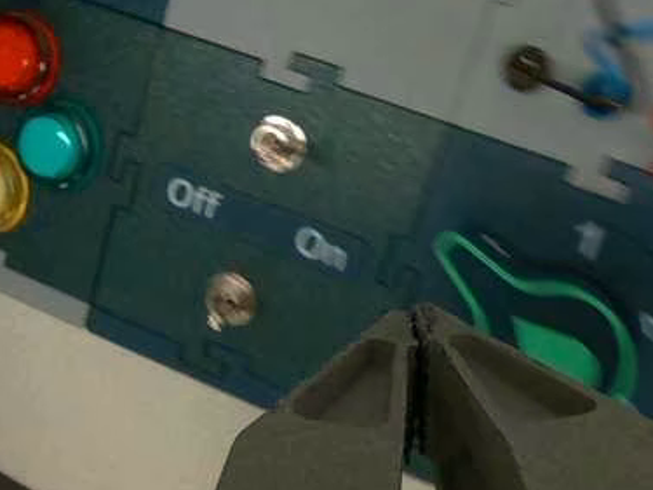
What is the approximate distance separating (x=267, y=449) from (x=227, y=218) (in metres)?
0.166

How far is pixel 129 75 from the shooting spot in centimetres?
24.6

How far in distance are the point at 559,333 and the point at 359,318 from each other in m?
0.062

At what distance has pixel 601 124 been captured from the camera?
0.671 feet

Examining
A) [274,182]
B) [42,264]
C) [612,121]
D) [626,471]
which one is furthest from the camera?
[42,264]

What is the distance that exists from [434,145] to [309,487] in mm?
159

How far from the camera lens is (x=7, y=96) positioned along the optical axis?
0.842 feet

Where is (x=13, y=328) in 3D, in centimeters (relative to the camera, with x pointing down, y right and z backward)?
(3.9, -14.8, -36.3)

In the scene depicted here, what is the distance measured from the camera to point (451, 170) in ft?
0.720

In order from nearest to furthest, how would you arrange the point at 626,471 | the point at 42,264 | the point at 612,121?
1. the point at 626,471
2. the point at 612,121
3. the point at 42,264

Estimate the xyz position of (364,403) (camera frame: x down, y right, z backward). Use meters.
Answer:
(0.020, 0.005, -0.094)

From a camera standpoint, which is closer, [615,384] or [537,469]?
[537,469]

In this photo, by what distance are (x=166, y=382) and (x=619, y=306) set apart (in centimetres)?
20.9

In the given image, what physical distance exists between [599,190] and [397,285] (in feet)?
0.218

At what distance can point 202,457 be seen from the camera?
1.145 ft

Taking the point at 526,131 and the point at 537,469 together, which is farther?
the point at 526,131

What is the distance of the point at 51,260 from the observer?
26.6 centimetres

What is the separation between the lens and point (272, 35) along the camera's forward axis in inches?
9.04

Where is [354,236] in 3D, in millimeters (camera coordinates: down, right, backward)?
(-3, 9, -232)

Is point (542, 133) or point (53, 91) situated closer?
point (542, 133)

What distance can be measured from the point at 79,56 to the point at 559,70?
15.7cm

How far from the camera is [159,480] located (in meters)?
0.360

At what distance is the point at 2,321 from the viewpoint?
36.4 centimetres
